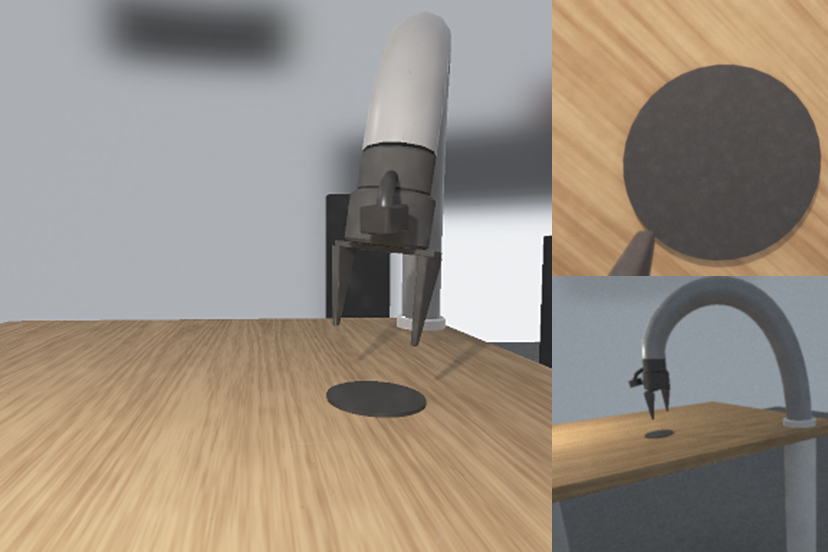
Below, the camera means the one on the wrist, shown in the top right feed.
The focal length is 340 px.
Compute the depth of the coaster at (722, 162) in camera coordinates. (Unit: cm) 16.5cm, roughly.
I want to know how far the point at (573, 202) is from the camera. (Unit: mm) 166mm or so.
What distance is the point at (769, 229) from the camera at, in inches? 6.8in.
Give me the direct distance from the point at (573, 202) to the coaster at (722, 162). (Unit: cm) My estimate is 7.5cm.
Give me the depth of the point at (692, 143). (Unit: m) The point at (692, 143) sits about 0.163m away.
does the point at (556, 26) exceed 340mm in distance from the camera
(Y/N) N.
